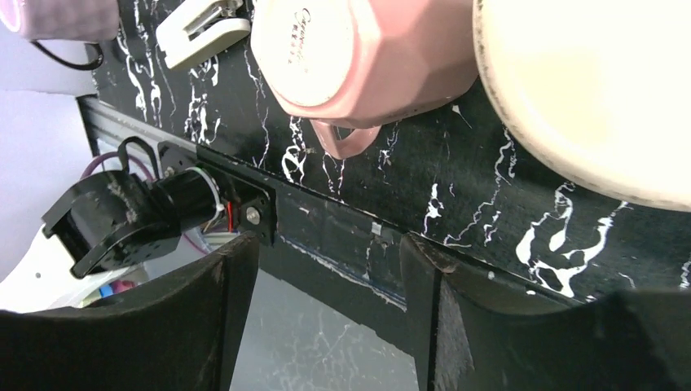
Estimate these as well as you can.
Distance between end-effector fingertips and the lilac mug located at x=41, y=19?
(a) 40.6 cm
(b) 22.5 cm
a
